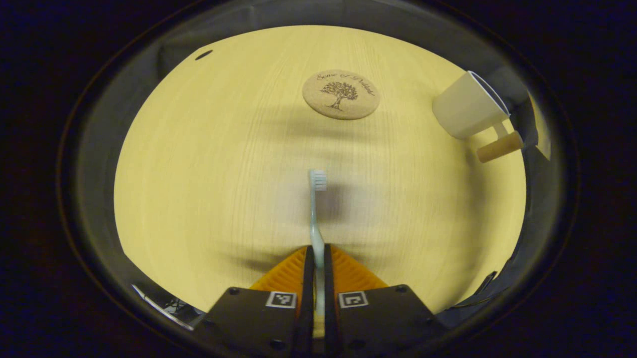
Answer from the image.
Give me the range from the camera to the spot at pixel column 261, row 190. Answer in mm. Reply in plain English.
That's 150 millimeters.
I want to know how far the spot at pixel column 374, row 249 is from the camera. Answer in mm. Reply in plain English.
Maybe 144 millimeters.
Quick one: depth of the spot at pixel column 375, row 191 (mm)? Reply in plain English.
Its depth is about 152 millimeters.
